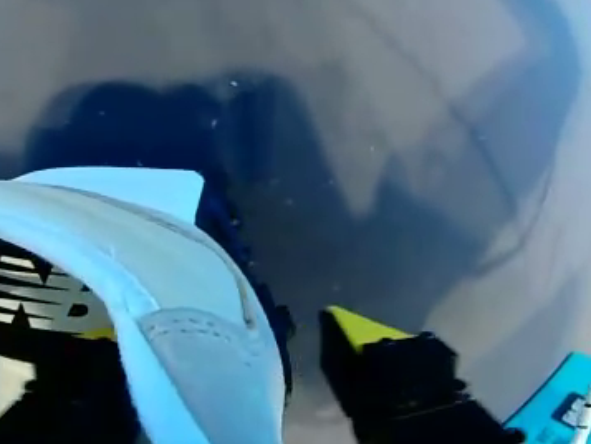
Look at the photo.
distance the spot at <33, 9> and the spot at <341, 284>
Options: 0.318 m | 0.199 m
0.199 m
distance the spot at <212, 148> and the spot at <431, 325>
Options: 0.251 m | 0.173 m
0.173 m
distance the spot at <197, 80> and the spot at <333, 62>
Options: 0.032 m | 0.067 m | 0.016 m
0.067 m
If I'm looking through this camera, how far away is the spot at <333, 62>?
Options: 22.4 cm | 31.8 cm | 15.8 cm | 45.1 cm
15.8 cm
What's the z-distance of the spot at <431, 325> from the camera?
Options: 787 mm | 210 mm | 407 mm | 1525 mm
210 mm
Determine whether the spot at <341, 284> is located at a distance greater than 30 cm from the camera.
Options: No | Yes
No
